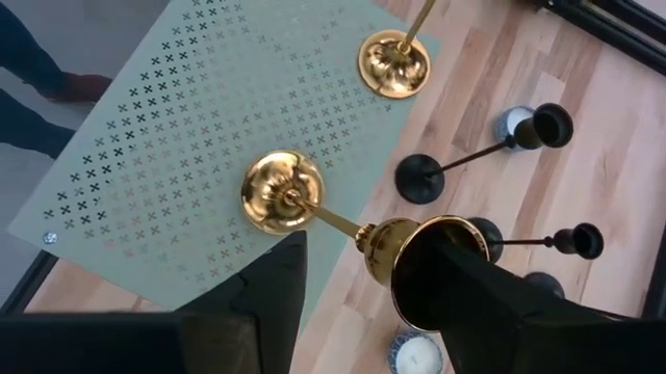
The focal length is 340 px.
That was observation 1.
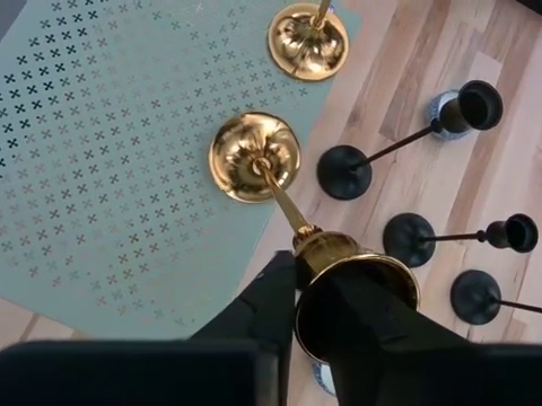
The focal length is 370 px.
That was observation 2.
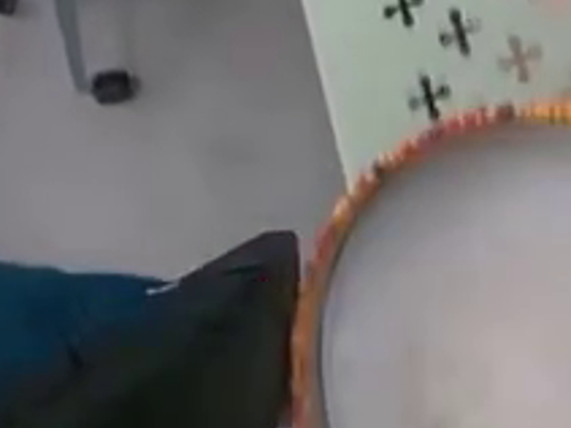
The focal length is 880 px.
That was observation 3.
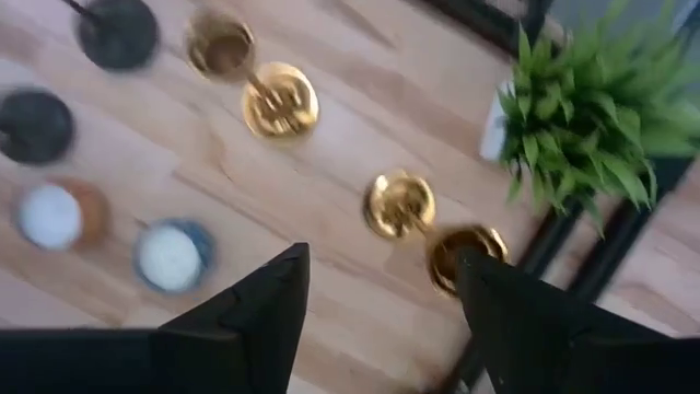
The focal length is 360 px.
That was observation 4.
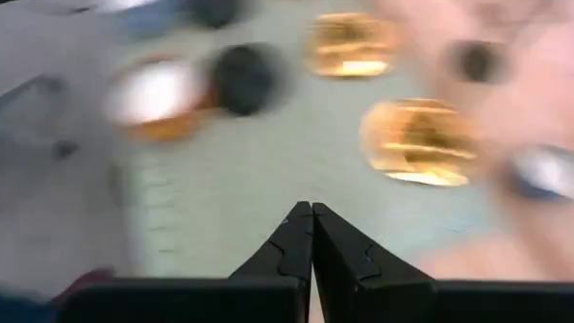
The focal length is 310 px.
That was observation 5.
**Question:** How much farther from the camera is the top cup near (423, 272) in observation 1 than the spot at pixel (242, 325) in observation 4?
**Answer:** 37 mm

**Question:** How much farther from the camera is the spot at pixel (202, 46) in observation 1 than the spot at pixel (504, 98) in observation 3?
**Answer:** 164 mm

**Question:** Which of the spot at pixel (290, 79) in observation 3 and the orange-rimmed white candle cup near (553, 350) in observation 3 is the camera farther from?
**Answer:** The spot at pixel (290, 79) in observation 3

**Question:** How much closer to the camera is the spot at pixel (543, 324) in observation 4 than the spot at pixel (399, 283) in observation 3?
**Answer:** 22 mm

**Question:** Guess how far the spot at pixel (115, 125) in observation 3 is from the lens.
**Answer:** About 1638 mm

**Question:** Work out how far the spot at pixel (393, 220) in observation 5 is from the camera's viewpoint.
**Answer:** About 205 mm

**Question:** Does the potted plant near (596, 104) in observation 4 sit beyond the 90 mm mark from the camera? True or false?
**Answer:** True

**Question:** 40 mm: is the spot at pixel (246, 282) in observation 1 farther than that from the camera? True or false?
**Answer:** True

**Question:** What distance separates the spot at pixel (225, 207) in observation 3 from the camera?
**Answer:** About 1474 mm

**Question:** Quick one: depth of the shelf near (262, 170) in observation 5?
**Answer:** About 223 mm

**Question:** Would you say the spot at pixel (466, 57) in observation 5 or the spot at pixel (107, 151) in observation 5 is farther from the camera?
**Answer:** The spot at pixel (107, 151) in observation 5

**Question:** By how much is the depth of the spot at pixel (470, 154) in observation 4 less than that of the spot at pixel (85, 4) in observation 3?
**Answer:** 1380 mm

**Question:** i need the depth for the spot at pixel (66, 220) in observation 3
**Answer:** About 1712 mm

